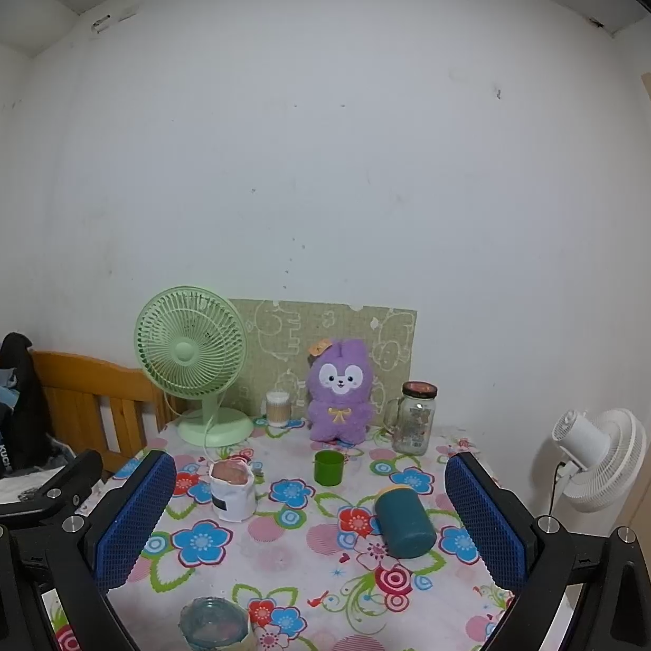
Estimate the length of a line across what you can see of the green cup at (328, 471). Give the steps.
Physical size ≈ 6.7 cm
Endpoints: (328, 487), (330, 449)
Size in pixels = sqrt((330 - 328)^2 + (487 - 449)^2) = 38 px
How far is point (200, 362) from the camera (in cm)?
55.7
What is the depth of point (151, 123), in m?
0.634
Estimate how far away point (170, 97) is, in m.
0.613
